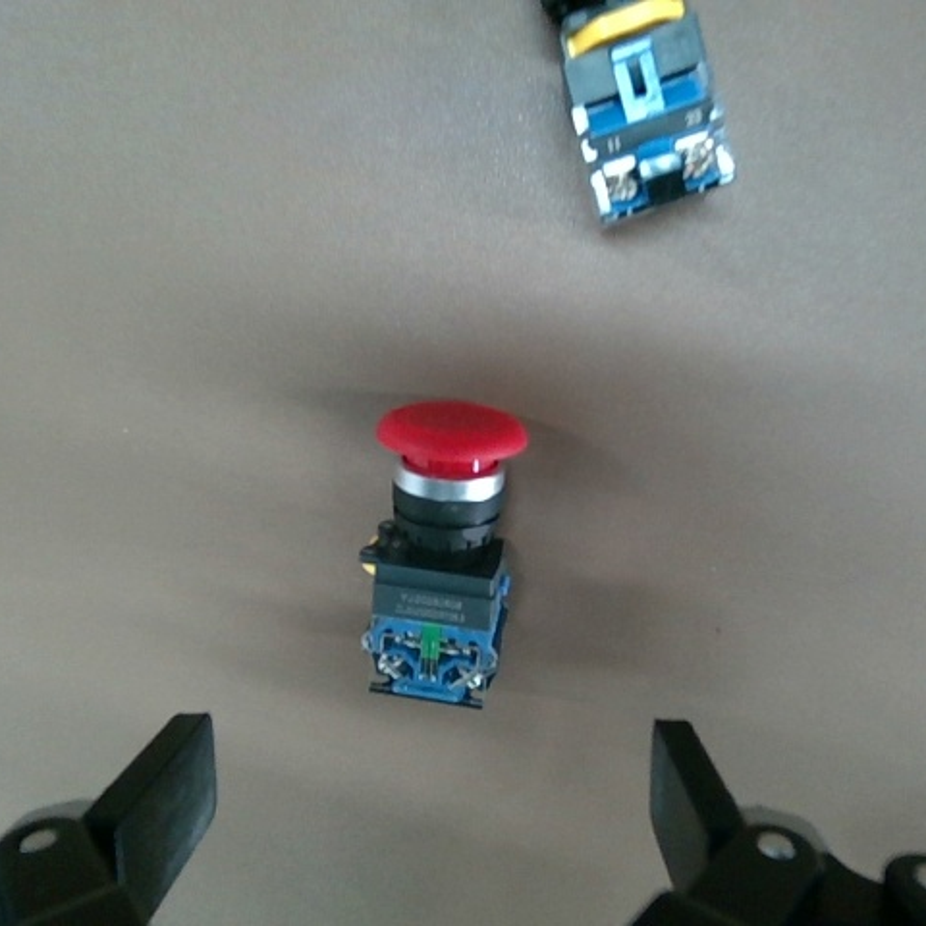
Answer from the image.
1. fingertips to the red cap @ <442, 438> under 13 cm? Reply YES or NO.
YES
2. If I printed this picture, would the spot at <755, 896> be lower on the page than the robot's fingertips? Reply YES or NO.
YES
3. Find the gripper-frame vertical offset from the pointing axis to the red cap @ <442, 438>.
6.4 cm up
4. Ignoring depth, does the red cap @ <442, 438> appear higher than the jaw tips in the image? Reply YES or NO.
YES
